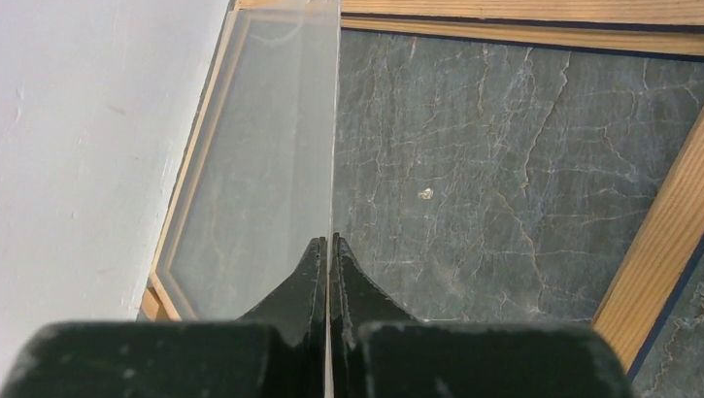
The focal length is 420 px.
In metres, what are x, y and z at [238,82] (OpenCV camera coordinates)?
(-0.123, -0.125, 0.446)

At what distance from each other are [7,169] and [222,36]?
0.28m

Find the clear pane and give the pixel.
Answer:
(265, 144)

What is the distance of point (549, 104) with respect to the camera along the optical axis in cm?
20.5

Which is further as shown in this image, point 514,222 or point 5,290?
point 5,290

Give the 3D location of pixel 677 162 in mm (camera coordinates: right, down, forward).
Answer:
(118, -13, 157)

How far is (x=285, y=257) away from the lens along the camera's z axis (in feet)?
1.09

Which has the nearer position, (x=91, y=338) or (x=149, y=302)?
(x=91, y=338)

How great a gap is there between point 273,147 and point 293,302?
0.30 meters

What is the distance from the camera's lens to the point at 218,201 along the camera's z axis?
1.414 ft

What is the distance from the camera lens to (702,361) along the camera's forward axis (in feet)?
0.49

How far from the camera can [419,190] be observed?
25.0 centimetres

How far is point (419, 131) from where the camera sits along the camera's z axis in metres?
0.26

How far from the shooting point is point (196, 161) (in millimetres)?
487

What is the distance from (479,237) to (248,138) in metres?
0.27

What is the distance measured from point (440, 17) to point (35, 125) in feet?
1.46

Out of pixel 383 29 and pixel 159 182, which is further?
pixel 159 182

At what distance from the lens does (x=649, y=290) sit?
14.8 cm
